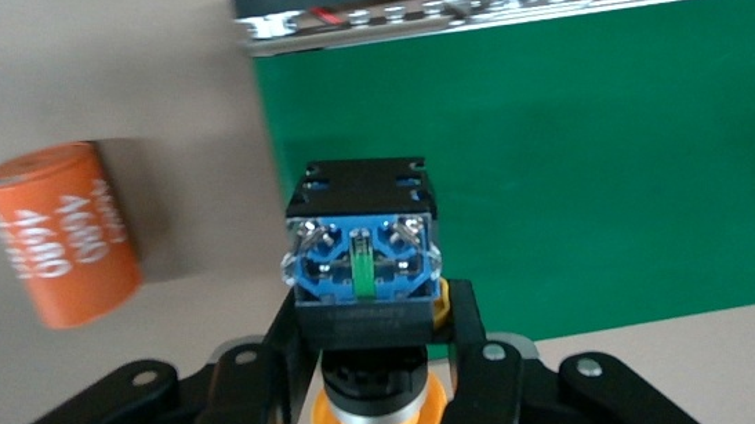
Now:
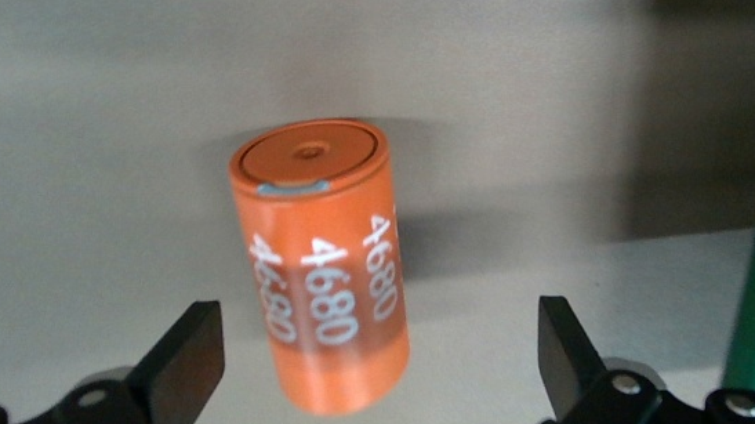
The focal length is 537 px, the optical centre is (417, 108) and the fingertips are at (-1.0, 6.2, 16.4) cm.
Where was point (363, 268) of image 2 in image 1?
[59, 227]
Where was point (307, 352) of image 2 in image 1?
[35, 284]
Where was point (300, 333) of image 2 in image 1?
[29, 271]
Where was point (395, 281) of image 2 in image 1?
[103, 237]
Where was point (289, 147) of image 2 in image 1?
[26, 160]
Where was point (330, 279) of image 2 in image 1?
[39, 235]
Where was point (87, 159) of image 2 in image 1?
out of view
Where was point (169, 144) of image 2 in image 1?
out of view
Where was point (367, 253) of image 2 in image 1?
[61, 218]
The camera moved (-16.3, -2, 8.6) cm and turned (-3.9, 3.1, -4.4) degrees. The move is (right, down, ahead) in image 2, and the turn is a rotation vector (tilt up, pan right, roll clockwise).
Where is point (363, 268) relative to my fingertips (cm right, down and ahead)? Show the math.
In image 1: (59, 227)
Lens distortion: small
Corrected for the turn = (59, 227) rotated by (3.9, -3.1, 4.4) degrees = (13, 164)
Shift in x = 13 - 363 = -350 px
Pixels from centre = 13 - 417 = -404 px
Depth = (focal length * move right - pixels from centre * move ahead) / shift = (537 * (-16.3) - (-404) * 8.6) / (-350) = (-8753.1 - (-3474.4)) / (-350) = -5278.7 / (-350) = 15.1 cm
Right of the camera = (x - centre x) * depth / focal length = (363 - 417) * 15.1 / 537 = -1.5 cm
Down from the camera = (y - centre y) * depth / focal length = (268 - 108) * 15.1 / 537 = 4.5 cm
Offset = (right, down, depth) - fingertips = (-1.5, 4.5, 15.1) - (-1.0, 6.2, 16.4) = (-0.5, -1.7, -1.3) cm
Between the fingers? no
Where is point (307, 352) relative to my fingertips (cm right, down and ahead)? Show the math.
In image 1: (35, 284)
Lens distortion: small
Corrected for the turn = (35, 284) rotated by (3.9, -3.1, 4.4) degrees = (-14, 219)
Shift in x = -14 - 307 = -321 px
Pixels from centre = -14 - 417 = -431 px
Depth = (focal length * move right - pixels from centre * move ahead) / shift = (537 * (-16.3) - (-431) * 8.6) / (-321) = (-8753.1 - (-3706.6)) / (-321) = -5046.5 / (-321) = 15.7 cm
Right of the camera = (x - centre x) * depth / focal length = (307 - 417) * 15.7 / 537 = -3.2 cm
Down from the camera = (y - centre y) * depth / focal length = (352 - 108) * 15.7 / 537 = 7.1 cm
Offset = (right, down, depth) - fingertips = (-3.2, 7.1, 15.7) - (-1.0, 6.2, 16.4) = (-2.2, 0.9, -0.7) cm
Between the fingers? maybe
